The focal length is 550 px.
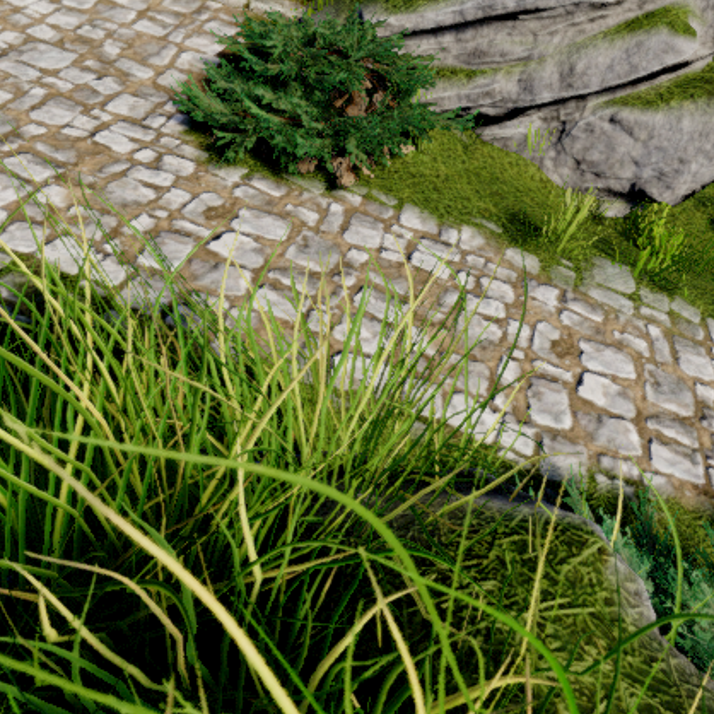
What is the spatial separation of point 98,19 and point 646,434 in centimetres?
638

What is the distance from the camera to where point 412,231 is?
4.47 meters

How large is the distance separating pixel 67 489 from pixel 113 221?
3.17 m

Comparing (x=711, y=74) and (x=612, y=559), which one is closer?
(x=612, y=559)

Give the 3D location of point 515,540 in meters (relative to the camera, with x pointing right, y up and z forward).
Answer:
(0.37, -0.41, 1.29)

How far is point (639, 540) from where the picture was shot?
2717 millimetres

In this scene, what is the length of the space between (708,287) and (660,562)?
347cm

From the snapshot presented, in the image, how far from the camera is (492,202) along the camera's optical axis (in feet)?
16.4

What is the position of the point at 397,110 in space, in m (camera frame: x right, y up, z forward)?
(0.36, 2.19, 4.56)

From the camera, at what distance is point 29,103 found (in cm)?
452

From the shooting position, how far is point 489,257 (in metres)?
4.45

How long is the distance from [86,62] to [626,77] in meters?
5.13

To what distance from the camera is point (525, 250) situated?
4.61m

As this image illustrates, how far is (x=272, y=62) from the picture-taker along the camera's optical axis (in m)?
4.54

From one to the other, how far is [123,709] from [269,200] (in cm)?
428

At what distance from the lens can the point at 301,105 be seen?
14.7ft

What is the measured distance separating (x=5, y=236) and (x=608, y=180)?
551 centimetres

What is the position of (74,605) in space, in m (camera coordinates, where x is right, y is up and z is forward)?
(-0.56, -0.49, 1.21)

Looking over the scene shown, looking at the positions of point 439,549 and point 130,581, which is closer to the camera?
point 130,581

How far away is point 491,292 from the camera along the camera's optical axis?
4178 millimetres

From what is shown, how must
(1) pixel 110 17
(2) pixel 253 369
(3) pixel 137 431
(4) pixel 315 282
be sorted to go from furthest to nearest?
(1) pixel 110 17 > (4) pixel 315 282 > (2) pixel 253 369 > (3) pixel 137 431

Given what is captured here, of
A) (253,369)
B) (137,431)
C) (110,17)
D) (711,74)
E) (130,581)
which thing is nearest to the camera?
(130,581)

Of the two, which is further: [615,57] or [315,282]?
[615,57]
